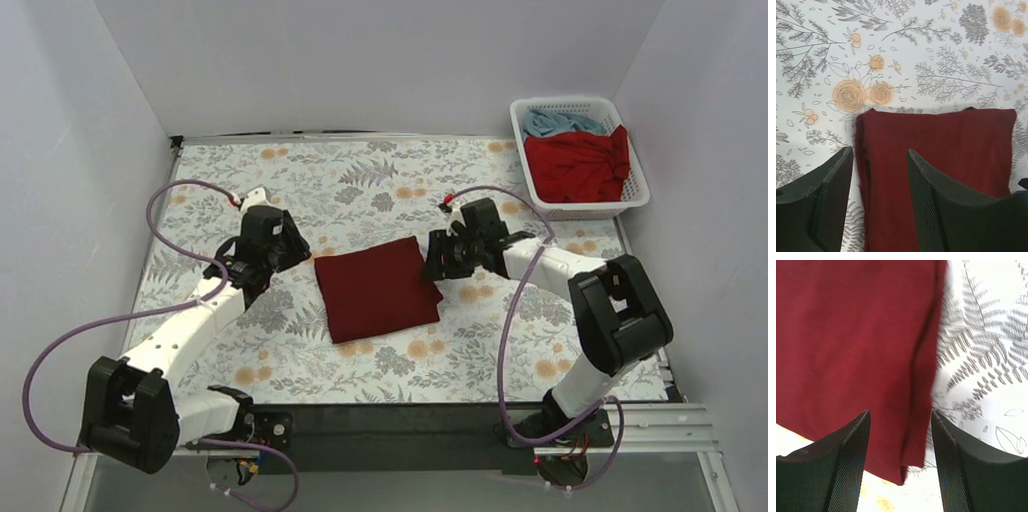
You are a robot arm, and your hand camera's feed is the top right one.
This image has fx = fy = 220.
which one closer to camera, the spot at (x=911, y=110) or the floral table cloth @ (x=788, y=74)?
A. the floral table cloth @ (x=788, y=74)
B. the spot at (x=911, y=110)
A
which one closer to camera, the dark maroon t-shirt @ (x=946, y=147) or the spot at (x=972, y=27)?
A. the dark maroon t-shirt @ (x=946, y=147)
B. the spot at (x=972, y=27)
A
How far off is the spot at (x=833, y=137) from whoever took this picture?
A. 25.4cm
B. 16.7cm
A
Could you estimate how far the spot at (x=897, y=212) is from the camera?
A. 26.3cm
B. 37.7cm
A
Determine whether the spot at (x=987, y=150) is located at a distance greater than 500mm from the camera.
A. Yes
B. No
B
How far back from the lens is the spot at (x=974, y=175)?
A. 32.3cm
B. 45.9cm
A
